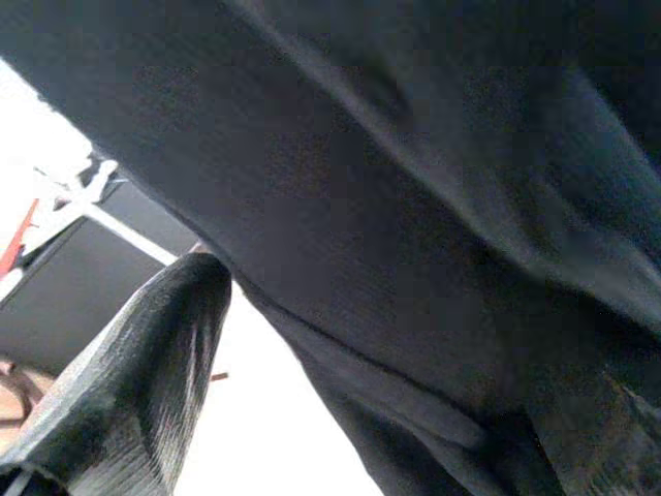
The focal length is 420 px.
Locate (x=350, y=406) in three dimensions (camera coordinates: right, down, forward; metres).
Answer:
(0.004, 0.042, 0.109)

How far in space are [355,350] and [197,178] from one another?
5.0cm

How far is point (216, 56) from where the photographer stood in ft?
0.231

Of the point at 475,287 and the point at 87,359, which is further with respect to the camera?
the point at 475,287

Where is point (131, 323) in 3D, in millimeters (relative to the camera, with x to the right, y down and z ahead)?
(-32, 12, 66)

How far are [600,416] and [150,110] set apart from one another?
0.290 ft

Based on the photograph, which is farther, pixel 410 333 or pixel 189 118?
pixel 410 333

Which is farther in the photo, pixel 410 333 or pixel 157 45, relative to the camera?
pixel 410 333

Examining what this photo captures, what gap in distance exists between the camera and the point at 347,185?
0.268 ft

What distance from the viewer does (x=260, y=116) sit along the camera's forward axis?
0.075 metres

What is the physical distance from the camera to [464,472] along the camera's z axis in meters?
0.099

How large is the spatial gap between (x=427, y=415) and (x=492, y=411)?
0.015 m

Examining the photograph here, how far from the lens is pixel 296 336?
92mm

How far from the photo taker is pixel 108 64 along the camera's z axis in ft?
0.228

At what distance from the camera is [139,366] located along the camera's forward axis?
0.060 meters

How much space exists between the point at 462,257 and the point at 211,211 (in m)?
0.052

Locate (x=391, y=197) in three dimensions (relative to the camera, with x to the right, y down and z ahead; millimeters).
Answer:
(11, -10, 83)

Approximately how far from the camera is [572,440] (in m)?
0.068

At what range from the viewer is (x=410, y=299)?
0.092 m
